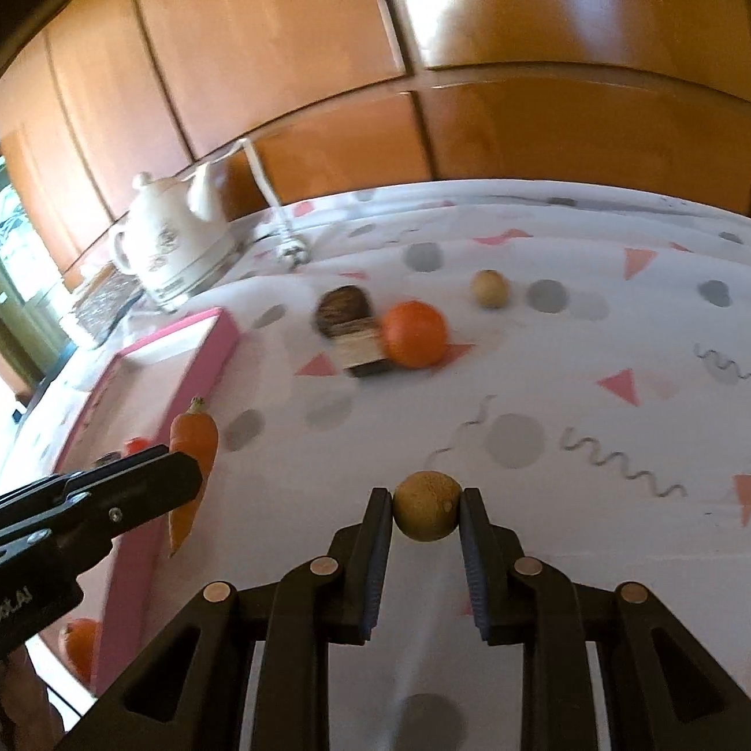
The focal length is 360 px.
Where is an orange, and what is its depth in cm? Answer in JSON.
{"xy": [414, 330], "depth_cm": 18.7}
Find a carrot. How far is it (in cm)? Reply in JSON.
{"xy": [193, 434], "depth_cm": 11.8}
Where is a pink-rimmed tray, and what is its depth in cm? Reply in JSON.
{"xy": [148, 384], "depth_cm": 26.6}
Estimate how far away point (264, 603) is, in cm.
6.8
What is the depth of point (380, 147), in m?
0.33
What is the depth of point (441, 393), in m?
0.19
